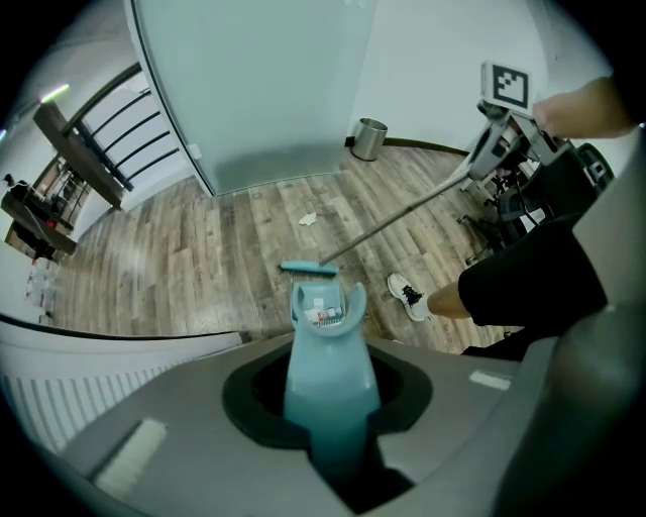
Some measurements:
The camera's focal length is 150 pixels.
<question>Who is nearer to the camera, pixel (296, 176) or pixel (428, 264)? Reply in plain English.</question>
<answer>Looks like pixel (428, 264).</answer>
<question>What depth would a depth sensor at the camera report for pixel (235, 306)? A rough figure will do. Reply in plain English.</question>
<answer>Close to 647 millimeters.</answer>
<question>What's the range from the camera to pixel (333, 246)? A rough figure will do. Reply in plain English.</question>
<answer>807 millimeters or so.</answer>
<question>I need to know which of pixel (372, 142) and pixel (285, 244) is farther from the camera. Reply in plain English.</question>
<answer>pixel (372, 142)</answer>
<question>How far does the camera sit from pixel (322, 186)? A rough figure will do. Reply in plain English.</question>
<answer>Approximately 967 millimeters.</answer>
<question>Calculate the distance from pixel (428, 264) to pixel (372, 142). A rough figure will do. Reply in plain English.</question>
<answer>The distance is about 997 millimeters.</answer>
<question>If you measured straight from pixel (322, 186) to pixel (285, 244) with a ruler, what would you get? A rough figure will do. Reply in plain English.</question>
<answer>Approximately 496 millimeters.</answer>
